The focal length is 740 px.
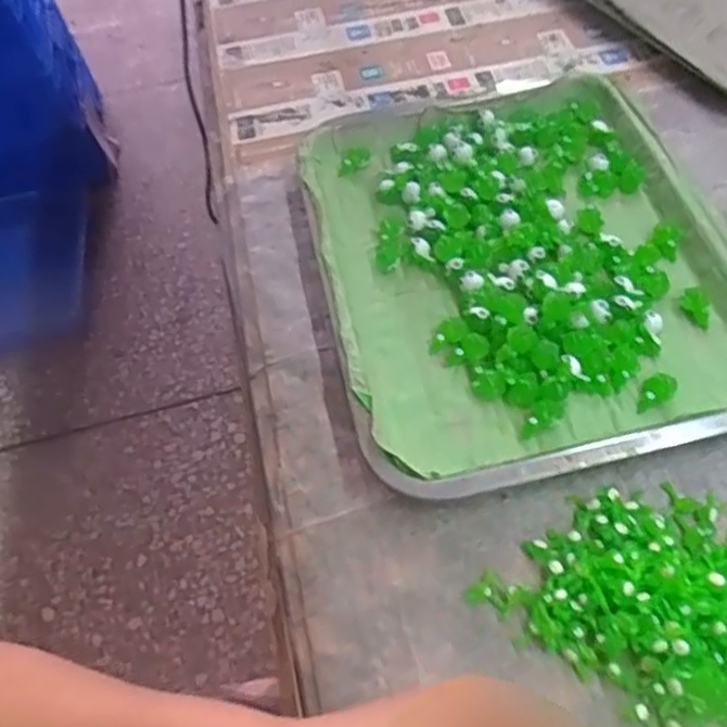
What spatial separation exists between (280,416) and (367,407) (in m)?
0.057

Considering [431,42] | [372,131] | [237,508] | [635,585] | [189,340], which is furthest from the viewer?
[189,340]

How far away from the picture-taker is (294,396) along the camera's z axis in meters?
0.432

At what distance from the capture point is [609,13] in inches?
22.34

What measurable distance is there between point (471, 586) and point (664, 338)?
0.607ft

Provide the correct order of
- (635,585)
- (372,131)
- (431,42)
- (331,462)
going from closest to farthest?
1. (635,585)
2. (331,462)
3. (372,131)
4. (431,42)

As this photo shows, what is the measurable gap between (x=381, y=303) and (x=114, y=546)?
899 mm

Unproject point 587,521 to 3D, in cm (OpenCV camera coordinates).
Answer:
(11.2, 7.9, 36.5)

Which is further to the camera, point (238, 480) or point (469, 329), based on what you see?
point (238, 480)

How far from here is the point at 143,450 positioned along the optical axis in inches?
51.56

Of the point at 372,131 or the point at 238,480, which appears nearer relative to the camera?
the point at 372,131

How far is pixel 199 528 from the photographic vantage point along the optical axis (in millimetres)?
1192

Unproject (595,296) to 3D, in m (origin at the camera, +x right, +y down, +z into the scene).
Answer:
(0.137, -0.039, 0.426)

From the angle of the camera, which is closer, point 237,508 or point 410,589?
point 410,589

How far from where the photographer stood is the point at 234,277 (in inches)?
19.45

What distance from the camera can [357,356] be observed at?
422mm

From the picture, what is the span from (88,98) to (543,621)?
1919 mm

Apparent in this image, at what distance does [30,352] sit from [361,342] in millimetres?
1202

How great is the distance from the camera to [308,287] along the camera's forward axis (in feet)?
1.554

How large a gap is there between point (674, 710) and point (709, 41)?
49.2 cm

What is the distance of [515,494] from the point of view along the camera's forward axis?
0.380m

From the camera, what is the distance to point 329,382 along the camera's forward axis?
0.433 meters

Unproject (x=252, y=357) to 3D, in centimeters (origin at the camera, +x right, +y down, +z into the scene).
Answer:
(-6.8, -0.4, 45.8)
